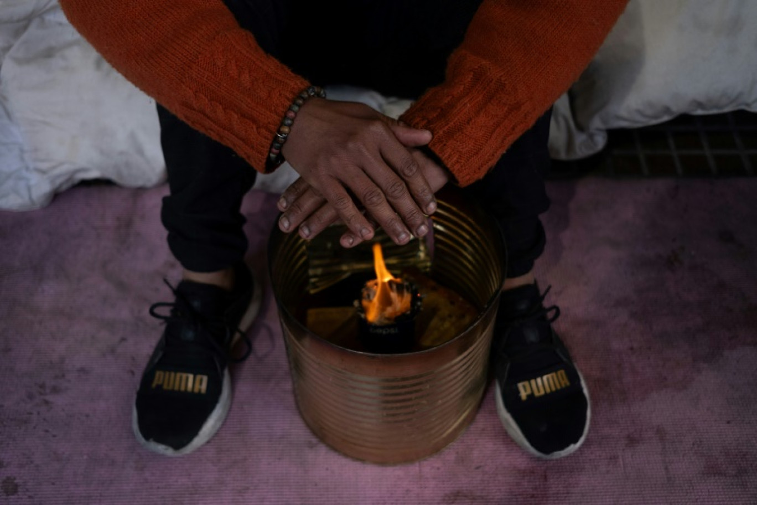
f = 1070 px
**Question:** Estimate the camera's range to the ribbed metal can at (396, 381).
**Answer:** 903 mm from the camera.

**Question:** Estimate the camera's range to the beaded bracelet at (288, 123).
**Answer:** 870 mm from the camera.

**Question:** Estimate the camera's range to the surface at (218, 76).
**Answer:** 869 mm from the camera.

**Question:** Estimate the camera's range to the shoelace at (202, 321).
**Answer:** 1065 mm from the camera.

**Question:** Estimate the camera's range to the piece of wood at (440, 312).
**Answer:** 1028 mm from the camera.

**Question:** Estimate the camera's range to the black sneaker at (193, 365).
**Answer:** 1052 mm from the camera.

